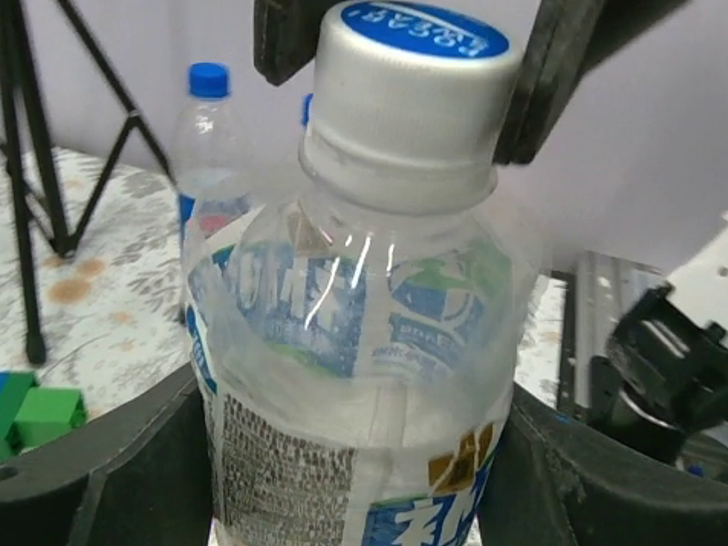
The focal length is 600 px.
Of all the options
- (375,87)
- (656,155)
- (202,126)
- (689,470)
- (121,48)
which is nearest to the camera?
(375,87)

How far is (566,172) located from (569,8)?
0.64 m

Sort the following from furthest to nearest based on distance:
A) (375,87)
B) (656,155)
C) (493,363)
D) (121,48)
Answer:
(121,48) → (656,155) → (493,363) → (375,87)

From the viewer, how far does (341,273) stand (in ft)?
0.29

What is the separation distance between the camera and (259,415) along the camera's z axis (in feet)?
0.30

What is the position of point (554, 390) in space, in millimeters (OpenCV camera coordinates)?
(174, 108, 548)

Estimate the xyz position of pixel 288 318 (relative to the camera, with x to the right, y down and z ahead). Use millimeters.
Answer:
(-11, 7, 91)

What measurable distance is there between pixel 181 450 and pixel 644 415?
0.42m

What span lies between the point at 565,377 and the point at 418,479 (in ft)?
1.67

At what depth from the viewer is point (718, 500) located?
2.48 inches

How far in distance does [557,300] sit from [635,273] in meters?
0.13

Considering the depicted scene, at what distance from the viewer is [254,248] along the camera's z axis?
0.313 feet

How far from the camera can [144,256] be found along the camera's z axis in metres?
0.64

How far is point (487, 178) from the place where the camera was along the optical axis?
90 mm

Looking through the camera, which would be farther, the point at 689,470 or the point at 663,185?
the point at 663,185

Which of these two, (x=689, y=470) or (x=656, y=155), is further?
(x=656, y=155)

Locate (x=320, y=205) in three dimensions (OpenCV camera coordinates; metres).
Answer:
(-0.007, -0.010, 0.091)

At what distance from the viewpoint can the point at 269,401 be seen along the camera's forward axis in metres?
0.09

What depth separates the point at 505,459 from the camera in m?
0.11

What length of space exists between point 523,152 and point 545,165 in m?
0.64

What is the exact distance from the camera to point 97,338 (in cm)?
53.1

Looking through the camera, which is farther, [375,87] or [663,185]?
[663,185]

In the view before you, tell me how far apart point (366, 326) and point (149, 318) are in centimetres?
51.4
